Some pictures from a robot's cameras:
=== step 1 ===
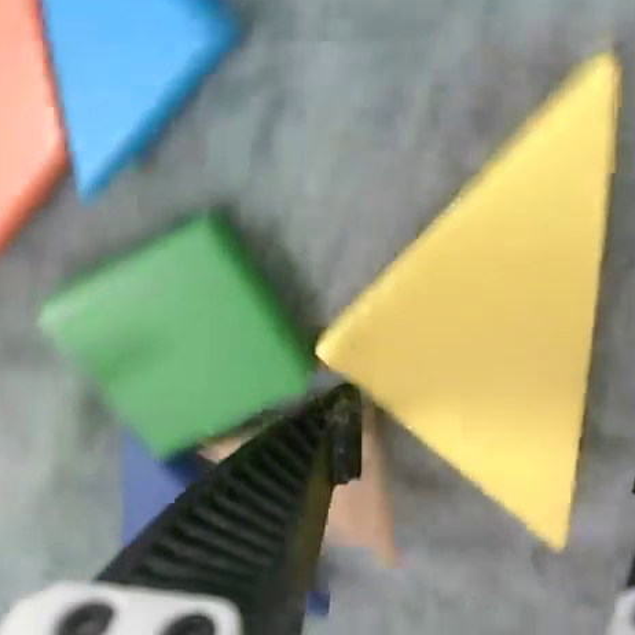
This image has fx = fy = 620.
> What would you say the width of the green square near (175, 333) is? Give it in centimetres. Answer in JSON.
{"result_cm": 3.8}
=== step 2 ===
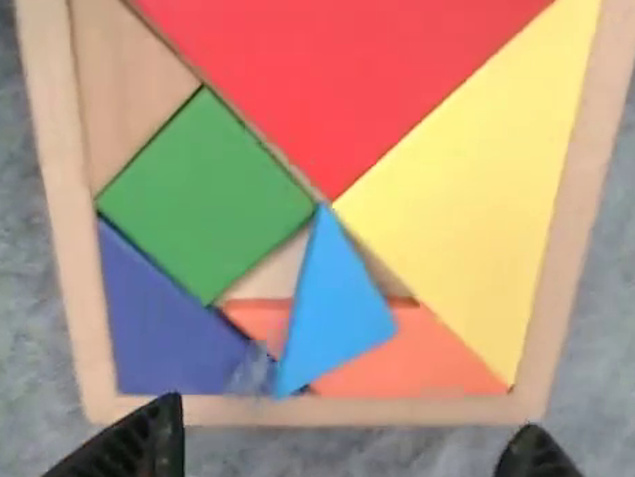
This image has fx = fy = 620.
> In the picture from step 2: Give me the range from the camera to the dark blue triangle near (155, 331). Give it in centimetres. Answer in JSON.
{"result_cm": 15.2}
